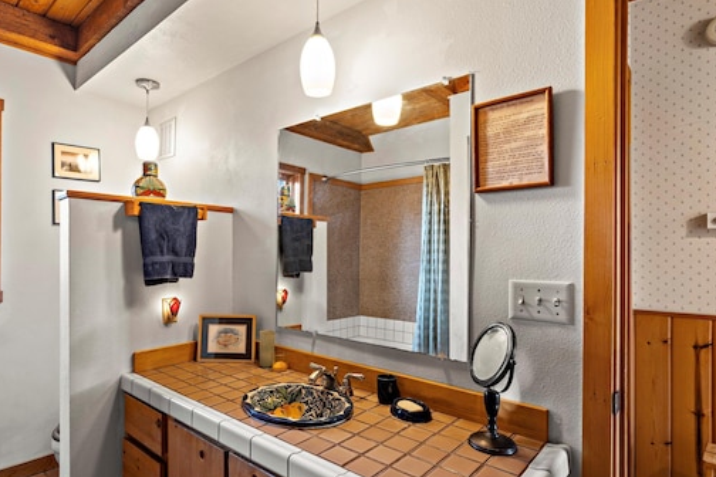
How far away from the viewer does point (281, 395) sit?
4.86 feet

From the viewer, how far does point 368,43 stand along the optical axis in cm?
169

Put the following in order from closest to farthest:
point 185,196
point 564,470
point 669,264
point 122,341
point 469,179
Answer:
point 564,470, point 469,179, point 122,341, point 669,264, point 185,196

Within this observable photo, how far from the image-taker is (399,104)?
158cm

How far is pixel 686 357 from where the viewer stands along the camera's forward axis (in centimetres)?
211

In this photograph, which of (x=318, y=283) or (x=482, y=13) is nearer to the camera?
(x=482, y=13)

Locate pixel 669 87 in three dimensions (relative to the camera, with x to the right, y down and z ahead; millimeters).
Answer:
(1460, -710, 2165)

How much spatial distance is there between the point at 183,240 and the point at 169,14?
96 cm

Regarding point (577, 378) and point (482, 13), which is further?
point (482, 13)

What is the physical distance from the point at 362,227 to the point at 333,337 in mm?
476

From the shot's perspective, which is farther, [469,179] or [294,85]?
[294,85]

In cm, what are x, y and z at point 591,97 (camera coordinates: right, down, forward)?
(62, -38, 120)

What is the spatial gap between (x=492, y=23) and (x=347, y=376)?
1.27 meters

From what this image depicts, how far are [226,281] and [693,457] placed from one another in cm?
239

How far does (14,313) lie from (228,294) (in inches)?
49.8

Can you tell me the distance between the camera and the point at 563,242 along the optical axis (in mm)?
1251

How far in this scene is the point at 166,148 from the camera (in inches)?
105

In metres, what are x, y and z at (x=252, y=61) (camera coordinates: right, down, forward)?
(-0.55, -0.90, 2.14)

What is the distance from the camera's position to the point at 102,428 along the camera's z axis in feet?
5.43

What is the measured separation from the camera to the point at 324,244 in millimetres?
1799

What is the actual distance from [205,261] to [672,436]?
2423 millimetres

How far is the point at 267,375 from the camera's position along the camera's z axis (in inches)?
69.2

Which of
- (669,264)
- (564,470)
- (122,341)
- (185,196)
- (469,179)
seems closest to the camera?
(564,470)
